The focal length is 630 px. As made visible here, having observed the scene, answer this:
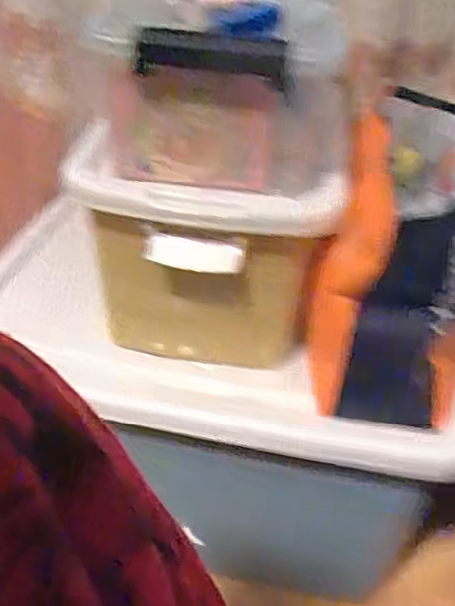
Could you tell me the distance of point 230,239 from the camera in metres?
0.593

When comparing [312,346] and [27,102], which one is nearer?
[312,346]

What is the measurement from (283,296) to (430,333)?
151 millimetres

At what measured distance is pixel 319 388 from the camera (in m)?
0.719

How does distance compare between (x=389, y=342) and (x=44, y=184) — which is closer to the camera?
(x=389, y=342)

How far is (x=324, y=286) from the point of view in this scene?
0.615 metres

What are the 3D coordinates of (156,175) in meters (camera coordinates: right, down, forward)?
(-0.069, -0.123, 0.604)

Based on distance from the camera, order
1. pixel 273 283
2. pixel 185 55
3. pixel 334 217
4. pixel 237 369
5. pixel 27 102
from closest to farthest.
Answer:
pixel 185 55
pixel 334 217
pixel 273 283
pixel 237 369
pixel 27 102

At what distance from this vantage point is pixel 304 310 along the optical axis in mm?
655

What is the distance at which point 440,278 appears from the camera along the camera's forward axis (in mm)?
573

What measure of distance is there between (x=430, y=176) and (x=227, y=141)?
357 millimetres

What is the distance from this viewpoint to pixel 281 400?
2.268 feet

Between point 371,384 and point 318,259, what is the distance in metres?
0.179

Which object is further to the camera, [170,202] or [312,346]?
[312,346]

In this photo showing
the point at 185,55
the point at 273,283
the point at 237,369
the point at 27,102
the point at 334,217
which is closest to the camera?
the point at 185,55

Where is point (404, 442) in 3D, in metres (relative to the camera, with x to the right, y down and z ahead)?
(0.179, 0.141, 0.627)

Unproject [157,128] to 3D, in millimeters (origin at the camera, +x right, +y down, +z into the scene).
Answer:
(-64, -160, 576)

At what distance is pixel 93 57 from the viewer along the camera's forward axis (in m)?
0.546

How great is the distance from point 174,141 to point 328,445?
0.335 metres

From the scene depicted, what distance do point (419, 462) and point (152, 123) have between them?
1.370 ft

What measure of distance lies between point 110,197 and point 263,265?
160 mm

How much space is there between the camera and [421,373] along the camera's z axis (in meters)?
0.648

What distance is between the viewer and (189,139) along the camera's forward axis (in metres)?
0.582
